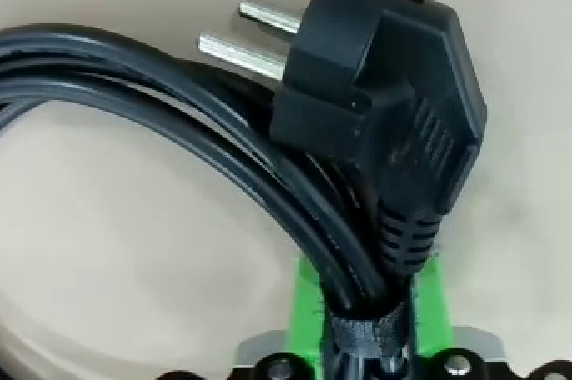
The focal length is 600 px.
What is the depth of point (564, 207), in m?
0.149
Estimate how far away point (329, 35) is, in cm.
10.0
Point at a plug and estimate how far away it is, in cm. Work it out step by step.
Position in the image: (377, 97)
Edges: (310, 153), (460, 22)
Span in the image = √((460 − 310)² + (153 − 22)²) = 199 px
Physical span ≈ 3.7 cm
Depth = focal length × physical span / span in the image = 600 × 3.7 / 199 = 11.2 cm
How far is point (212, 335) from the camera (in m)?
0.164
